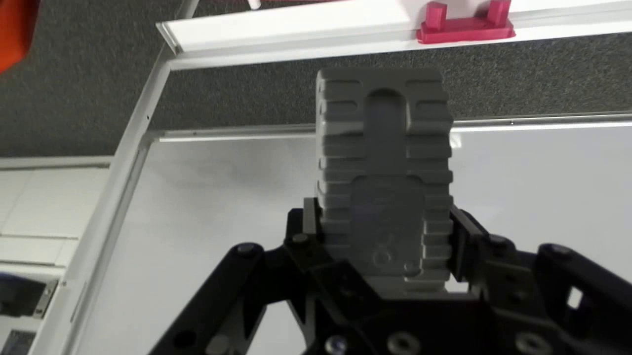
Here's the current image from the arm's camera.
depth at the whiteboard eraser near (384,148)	13.9 cm.
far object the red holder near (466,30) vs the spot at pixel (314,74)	The spot at pixel (314,74).
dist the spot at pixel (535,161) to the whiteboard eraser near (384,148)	40.6 cm.
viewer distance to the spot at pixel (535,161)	44.5 cm.
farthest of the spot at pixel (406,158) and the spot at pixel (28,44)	The spot at pixel (28,44).
